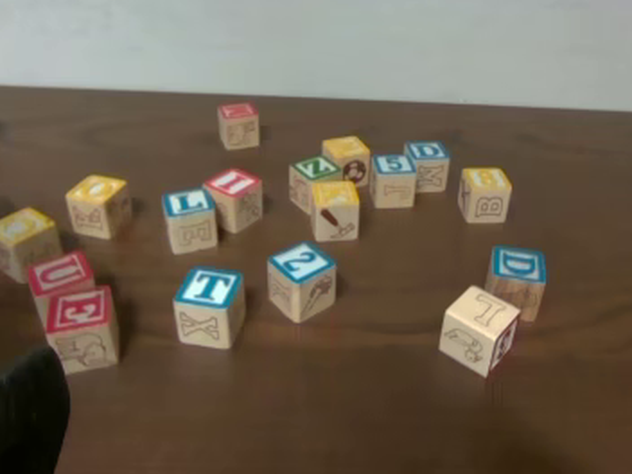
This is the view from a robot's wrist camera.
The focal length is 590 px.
approach-axis distance from the gripper tips to the yellow-faced cube near (485,184) (m): 0.316
the ball block near (209,297) side-to-side offset from the fingertips (m; positive means right): -0.078
lateral move to align with the yellow-faced cube near (485,184) (m; use signs: + is right): 0.094
fingertip advance needed to reach the ball block near (209,297) (m): 0.184
